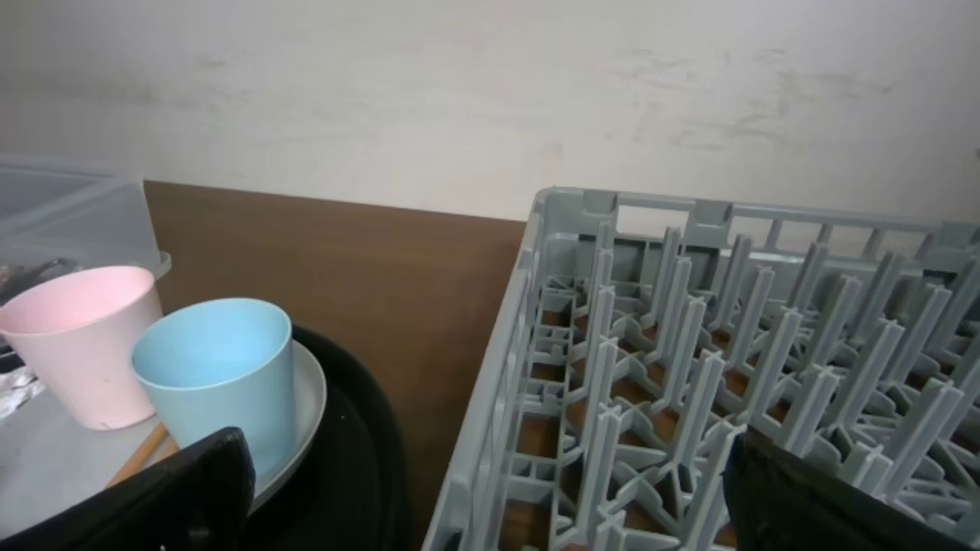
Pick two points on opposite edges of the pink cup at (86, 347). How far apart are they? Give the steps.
Physical size: about 10.0 cm
Edges: (70, 275), (104, 429)
Size in pixels = sqrt((104 - 70)^2 + (429 - 275)^2) = 158 px
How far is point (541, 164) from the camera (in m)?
0.598
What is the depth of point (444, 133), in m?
0.608
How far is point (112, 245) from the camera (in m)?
0.444
